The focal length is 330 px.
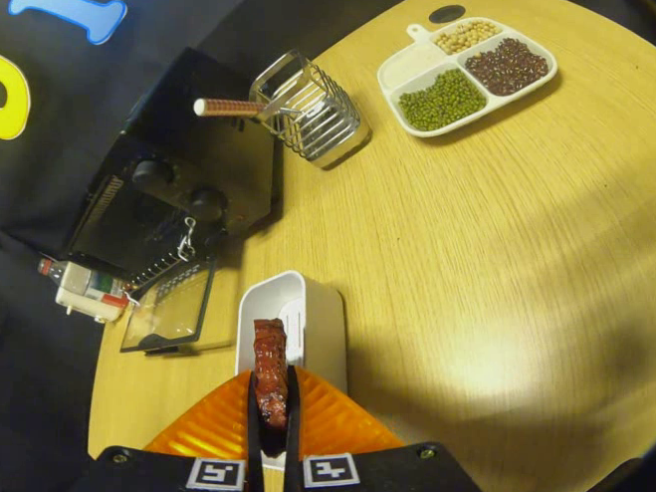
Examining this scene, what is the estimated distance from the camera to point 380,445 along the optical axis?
8.0 centimetres

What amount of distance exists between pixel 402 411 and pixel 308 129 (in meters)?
0.278

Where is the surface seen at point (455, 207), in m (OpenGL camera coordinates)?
(0.084, 0.027, -0.194)

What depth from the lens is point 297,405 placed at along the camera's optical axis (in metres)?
0.103

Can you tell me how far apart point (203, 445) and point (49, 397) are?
1386 millimetres

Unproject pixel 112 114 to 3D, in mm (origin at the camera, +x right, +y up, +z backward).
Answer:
(-413, 302, -472)

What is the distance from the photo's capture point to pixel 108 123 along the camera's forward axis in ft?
1.607

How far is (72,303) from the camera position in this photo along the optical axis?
514 mm

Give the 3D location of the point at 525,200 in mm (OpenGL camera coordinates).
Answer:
(119, 28, -161)

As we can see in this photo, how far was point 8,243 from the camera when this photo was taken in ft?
1.847

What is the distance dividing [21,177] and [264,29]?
74.7 centimetres

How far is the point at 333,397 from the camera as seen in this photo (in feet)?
0.360

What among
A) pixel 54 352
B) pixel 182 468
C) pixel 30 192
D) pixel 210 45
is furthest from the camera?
pixel 54 352

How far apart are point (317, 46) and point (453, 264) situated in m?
0.448

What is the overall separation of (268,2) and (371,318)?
501 mm

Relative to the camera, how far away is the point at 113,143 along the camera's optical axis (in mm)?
214

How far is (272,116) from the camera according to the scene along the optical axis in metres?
0.250

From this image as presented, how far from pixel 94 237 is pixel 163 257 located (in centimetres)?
13.0

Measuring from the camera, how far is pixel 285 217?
32.0 centimetres

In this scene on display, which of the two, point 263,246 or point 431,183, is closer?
point 431,183

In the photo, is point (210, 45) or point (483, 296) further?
point (210, 45)

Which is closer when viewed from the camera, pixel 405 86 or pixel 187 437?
pixel 187 437

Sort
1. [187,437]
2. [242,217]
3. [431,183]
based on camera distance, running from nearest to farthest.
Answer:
[187,437]
[431,183]
[242,217]
